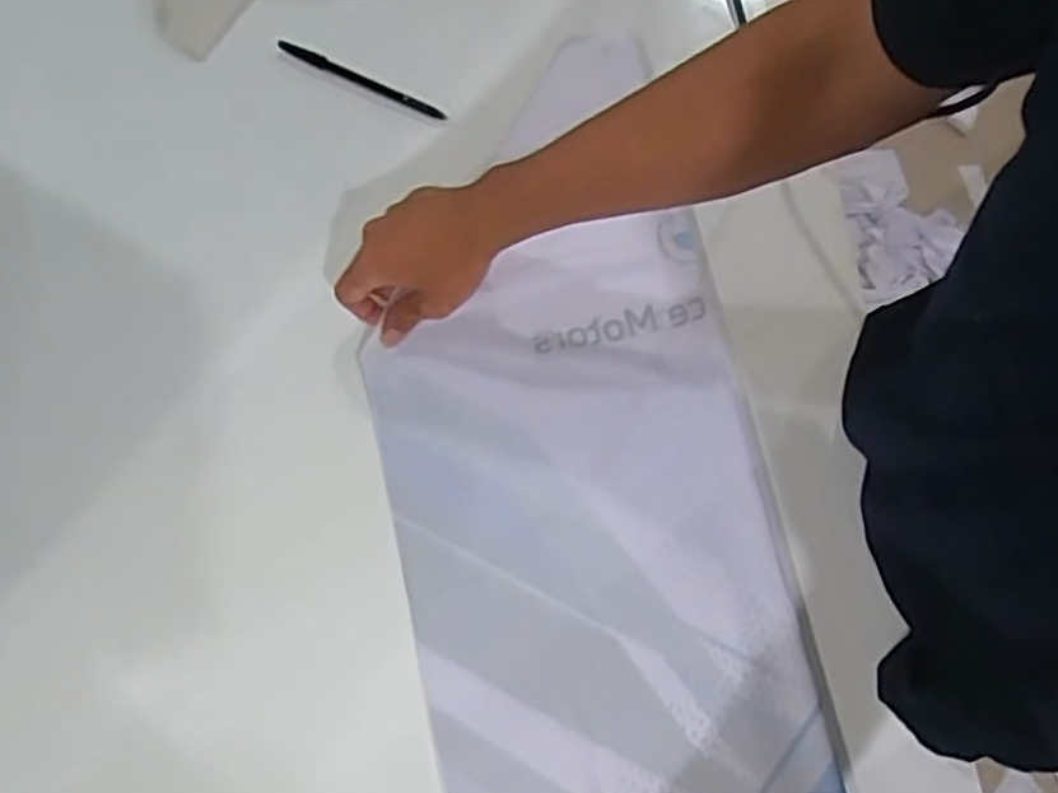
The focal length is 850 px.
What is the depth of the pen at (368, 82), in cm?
65.5
